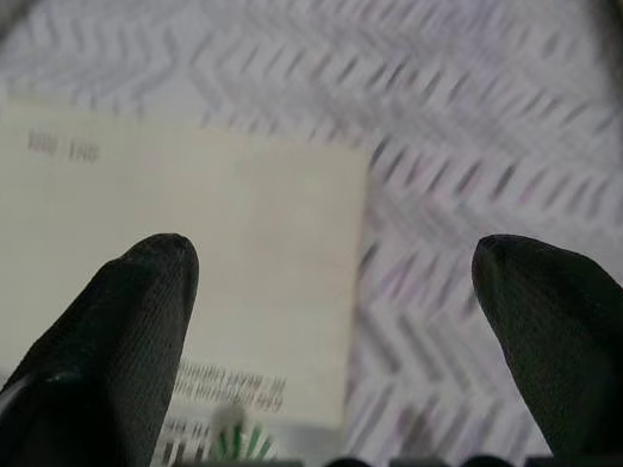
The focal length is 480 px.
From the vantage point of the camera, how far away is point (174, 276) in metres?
0.087

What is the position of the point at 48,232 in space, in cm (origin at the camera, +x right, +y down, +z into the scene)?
(-12.4, 0.0, 22.5)

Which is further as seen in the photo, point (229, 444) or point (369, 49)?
point (369, 49)

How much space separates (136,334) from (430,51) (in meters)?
0.296

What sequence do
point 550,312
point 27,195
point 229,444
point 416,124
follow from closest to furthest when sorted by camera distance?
point 550,312, point 229,444, point 27,195, point 416,124

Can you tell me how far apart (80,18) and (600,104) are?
1.097ft

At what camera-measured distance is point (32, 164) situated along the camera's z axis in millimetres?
242

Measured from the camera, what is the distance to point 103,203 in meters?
0.235

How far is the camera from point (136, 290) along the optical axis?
0.073 m

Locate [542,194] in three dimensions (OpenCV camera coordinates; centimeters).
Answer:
(12.6, -2.1, 26.3)

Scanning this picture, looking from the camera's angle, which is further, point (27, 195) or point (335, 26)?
point (335, 26)

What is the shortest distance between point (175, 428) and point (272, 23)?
0.815 feet

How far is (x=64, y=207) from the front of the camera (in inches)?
9.12

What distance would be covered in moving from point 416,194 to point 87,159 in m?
0.173

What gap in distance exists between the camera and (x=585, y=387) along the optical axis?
2.65 inches

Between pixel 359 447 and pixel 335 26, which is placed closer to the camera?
pixel 359 447

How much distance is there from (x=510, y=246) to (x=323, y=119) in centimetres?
19.6

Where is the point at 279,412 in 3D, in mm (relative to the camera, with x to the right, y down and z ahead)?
(-13, 72, 196)

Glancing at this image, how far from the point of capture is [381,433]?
197 millimetres

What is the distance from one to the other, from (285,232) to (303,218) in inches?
0.48

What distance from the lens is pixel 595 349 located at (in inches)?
2.57

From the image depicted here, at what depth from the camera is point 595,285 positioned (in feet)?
0.240

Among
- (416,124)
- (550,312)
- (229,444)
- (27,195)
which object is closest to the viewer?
(550,312)
